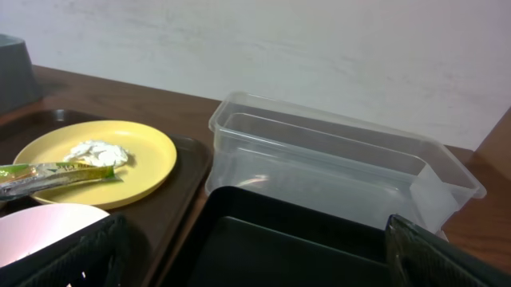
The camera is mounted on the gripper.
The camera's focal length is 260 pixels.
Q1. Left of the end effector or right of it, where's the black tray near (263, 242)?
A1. Right

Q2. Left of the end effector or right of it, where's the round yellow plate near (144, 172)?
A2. Left

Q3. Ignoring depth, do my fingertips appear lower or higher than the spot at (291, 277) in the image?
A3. Higher

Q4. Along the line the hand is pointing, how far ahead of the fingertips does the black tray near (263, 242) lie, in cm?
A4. 14.7 cm

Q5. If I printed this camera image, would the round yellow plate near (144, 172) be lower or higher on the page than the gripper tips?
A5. Higher

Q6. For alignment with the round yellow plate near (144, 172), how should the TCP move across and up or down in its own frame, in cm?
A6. Left 14.8 cm; down 11.2 cm

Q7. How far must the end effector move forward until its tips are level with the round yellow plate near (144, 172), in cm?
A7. 22.9 cm

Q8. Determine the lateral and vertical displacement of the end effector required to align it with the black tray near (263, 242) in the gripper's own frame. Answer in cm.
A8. Right 1.1 cm; down 15.4 cm

